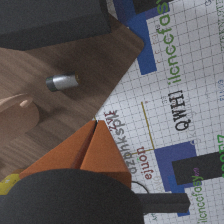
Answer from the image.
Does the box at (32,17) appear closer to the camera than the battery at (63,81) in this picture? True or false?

true

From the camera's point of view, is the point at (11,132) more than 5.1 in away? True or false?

true

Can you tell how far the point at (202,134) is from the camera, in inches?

Around 10.0 in.

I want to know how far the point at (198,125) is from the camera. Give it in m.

About 0.249 m.

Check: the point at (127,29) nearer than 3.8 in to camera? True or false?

false

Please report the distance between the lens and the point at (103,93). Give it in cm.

24.9 cm, roughly.

